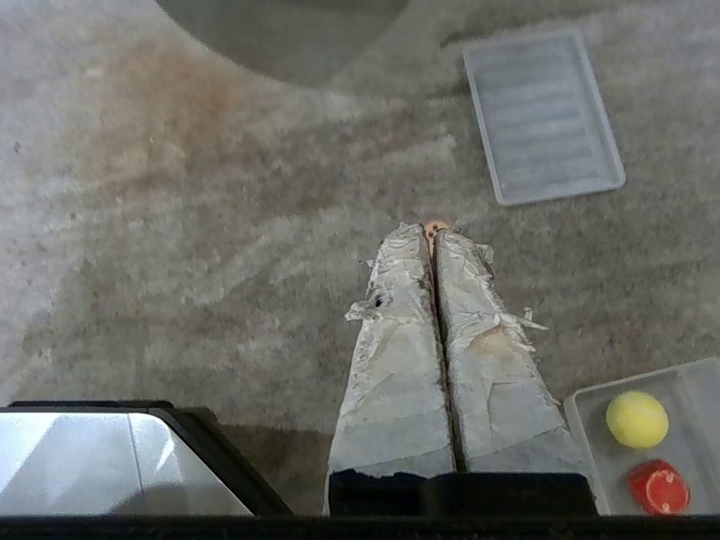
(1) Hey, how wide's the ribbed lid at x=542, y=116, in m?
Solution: 0.184 m
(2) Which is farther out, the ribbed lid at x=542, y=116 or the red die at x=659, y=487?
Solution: the ribbed lid
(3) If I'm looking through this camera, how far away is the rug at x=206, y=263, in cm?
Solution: 68.9 cm
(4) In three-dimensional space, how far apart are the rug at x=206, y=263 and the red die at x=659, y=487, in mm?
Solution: 635 mm
